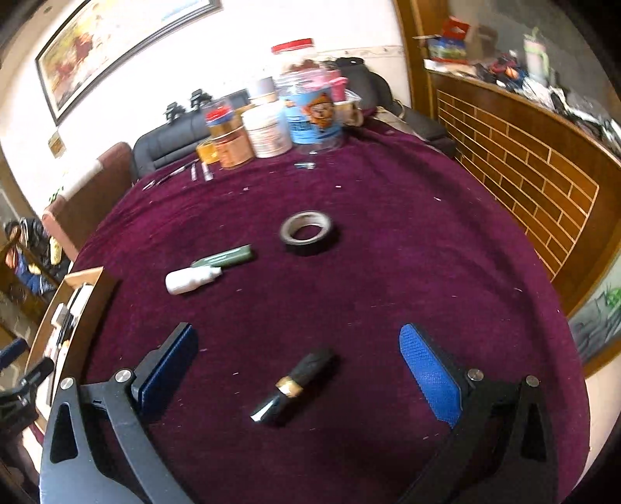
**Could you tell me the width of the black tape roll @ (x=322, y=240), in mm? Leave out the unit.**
58

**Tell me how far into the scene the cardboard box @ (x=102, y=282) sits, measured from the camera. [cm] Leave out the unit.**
28.4

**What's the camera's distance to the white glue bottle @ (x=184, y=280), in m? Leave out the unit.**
0.248

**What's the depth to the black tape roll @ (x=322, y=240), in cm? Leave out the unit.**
24.6

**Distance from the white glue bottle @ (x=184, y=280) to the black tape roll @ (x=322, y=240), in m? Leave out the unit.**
0.159

